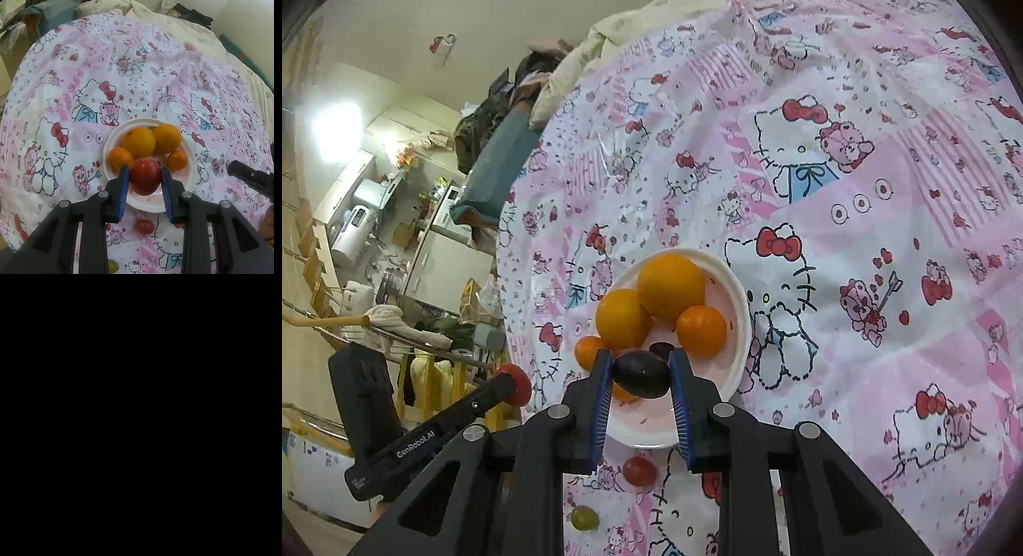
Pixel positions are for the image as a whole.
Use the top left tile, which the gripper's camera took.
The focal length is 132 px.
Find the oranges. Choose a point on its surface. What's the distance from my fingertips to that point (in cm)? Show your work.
Where the fingertips would meet: at (144, 171), depth ≈ 13.1 cm
Oranges: at (139, 143), depth ≈ 22.5 cm
Ahead = object depth - fingertip depth = 22.5 - 13.1 = 9.4 cm
Right of the fingertips ≈ -0.8 cm
Down from the fingertips ≈ -2.4 cm
Distance = √(ahead² + right² + down²) = √(9.4² + (-0.8)² + (-2.4)²) = 9.7 cm
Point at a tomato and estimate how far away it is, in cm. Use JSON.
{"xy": [144, 177], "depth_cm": 11.2}
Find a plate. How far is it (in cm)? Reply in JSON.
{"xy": [190, 181], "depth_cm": 25.7}
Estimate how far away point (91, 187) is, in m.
0.198
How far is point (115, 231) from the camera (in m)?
0.184
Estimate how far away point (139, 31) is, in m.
0.446
